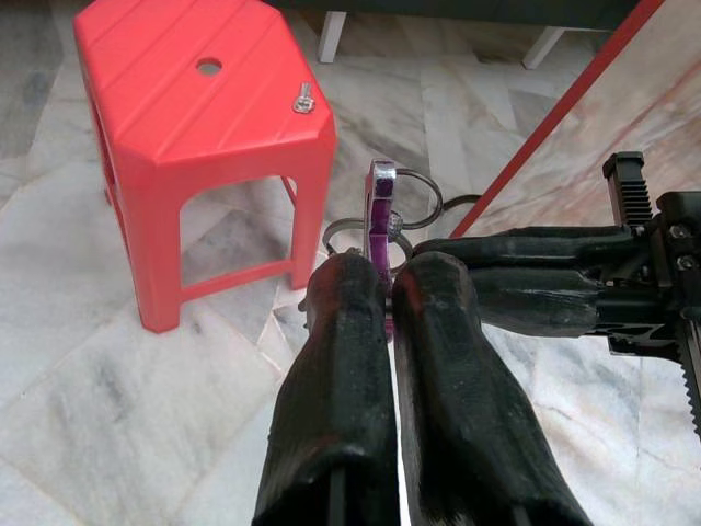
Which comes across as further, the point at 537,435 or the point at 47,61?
the point at 47,61

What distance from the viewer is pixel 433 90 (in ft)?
4.30

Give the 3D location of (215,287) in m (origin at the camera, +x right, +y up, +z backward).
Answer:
(-0.242, -0.046, -0.766)

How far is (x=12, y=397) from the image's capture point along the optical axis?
714 millimetres

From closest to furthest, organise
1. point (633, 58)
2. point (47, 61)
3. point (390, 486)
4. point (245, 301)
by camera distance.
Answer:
point (390, 486) < point (633, 58) < point (245, 301) < point (47, 61)

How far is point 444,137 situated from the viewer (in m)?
1.24

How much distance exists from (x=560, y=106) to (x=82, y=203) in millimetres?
874

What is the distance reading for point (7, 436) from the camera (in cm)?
69.0

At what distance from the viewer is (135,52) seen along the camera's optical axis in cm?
52.6

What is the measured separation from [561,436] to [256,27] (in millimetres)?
969

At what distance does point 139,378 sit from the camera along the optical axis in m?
0.78

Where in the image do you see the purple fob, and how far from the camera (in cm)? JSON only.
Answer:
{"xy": [381, 208], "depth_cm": 11.9}

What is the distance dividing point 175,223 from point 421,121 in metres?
0.86

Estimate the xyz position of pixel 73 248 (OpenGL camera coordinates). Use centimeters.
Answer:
(-54.0, 2.5, -84.5)

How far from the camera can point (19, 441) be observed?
2.267ft

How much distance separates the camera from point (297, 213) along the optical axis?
2.223 ft

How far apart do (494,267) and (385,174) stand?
0.06m

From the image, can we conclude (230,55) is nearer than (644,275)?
No
